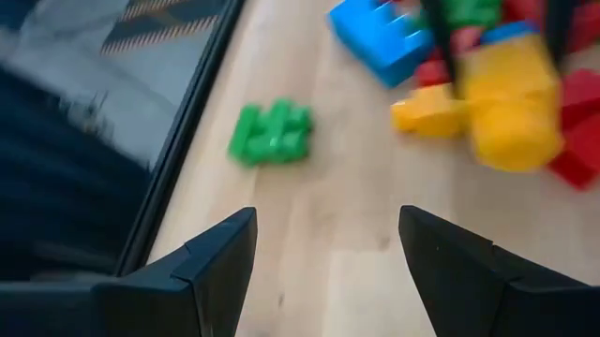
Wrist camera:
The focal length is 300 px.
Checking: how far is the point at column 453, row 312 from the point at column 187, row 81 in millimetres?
2283 millimeters
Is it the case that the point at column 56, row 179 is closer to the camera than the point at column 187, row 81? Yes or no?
yes
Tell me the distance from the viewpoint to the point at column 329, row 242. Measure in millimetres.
265 millimeters
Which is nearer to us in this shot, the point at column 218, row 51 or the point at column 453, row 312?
the point at column 453, row 312
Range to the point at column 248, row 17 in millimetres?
487 millimeters
